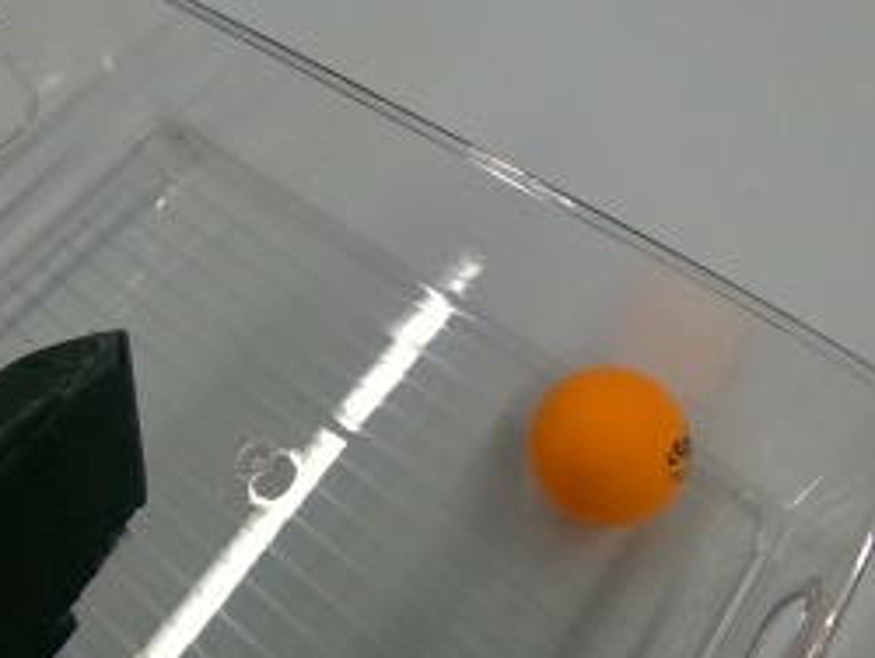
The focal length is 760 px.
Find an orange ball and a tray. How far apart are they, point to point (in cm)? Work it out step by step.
Orange ball: pixel (610, 439), depth ≈ 17.9 cm
Tray: pixel (103, 166), depth ≈ 28.5 cm
Offset in the image plane ≈ 18.8 cm
Depth offset = 28.5 - 17.9 = 10.6 cm
Distance = sqrt(offset in the image plane^2 + depth offset^2) = sqrt(18.8^2 + 10.6^2) = 21.6 cm
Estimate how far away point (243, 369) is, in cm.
24.1
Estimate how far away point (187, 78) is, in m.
0.304
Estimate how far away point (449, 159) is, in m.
0.277
